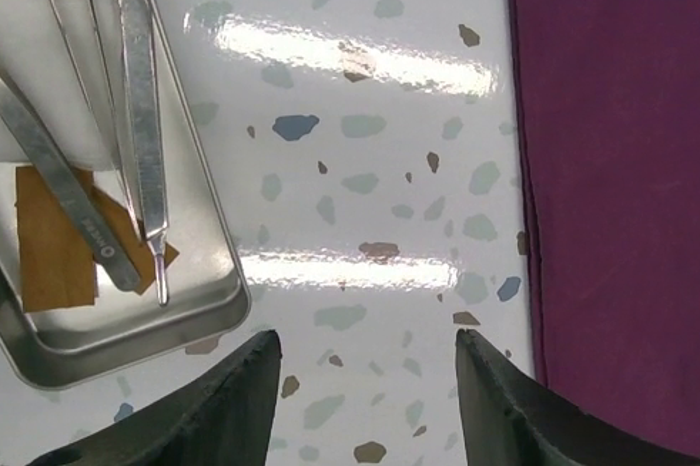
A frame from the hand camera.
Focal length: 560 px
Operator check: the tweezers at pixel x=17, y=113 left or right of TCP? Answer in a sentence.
The answer is left.
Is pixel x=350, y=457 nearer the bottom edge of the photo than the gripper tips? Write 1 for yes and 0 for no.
1.
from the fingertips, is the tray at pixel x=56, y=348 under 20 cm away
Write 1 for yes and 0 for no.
1
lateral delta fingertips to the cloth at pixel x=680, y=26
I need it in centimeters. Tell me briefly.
16.0 cm to the right.
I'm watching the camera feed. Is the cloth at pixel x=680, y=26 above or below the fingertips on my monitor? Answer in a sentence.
In the image, the cloth at pixel x=680, y=26 is above the fingertips.
